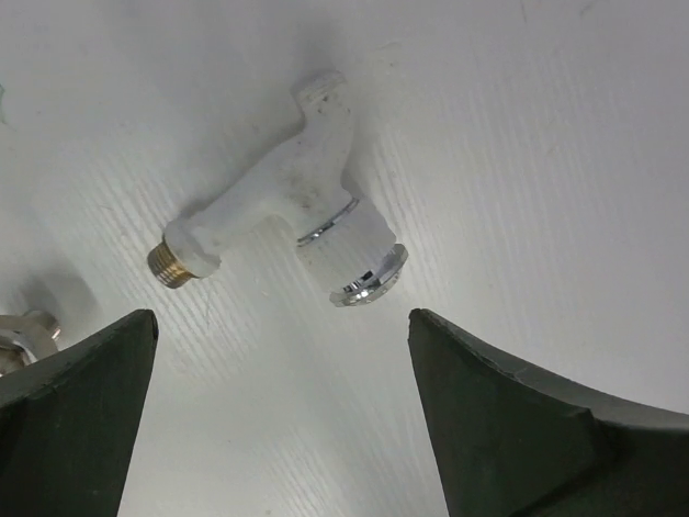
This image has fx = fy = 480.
The silver fitting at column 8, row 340 should sit in the middle of the final image. Adding canvas is not allowed, only trimming: which side, left or right?
(A) right (B) left
=> (A)
A vertical line starts at the photo's centre and slides sideways. To reach a side edge without ever crossing the silver fitting, which way should it slide, left or right?
(A) right (B) left
=> (A)
To slide the brass threaded stub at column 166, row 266 away from the centre of the photo, which side of it should I push, right or left?
(A) right (B) left
=> (A)
